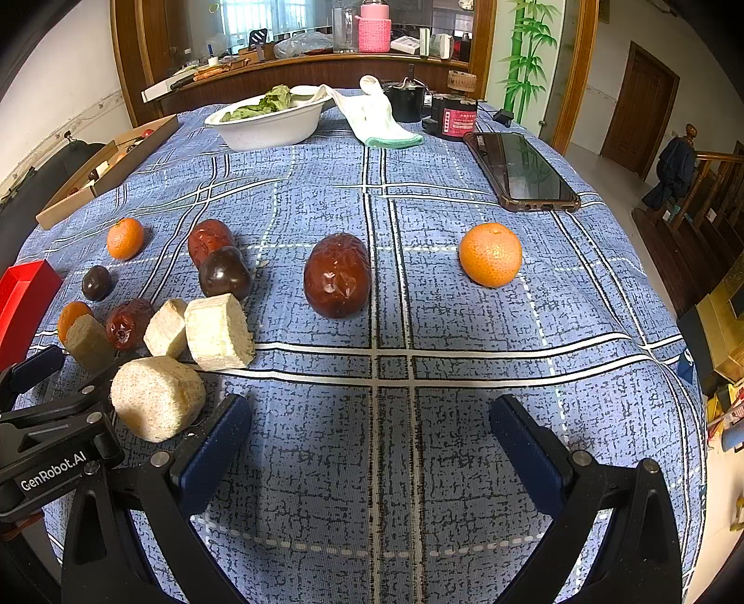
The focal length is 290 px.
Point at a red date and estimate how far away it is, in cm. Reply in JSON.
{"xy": [337, 277], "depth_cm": 12.2}
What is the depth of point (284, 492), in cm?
9.0
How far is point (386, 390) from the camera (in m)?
0.12
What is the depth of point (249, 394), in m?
0.11
